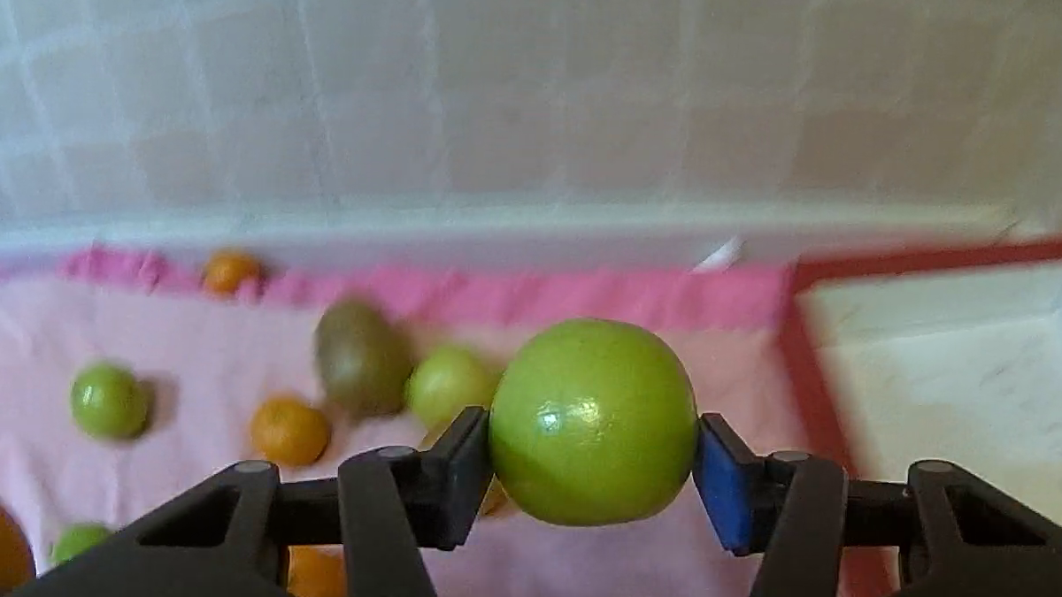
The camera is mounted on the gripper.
Looking at the smooth green apple-like fruit, how wide is it? Measure in meters.
Answer: 0.040 meters.
What's the depth of the smooth green apple-like fruit in this frame? Measure in meters.
Answer: 0.120 meters.
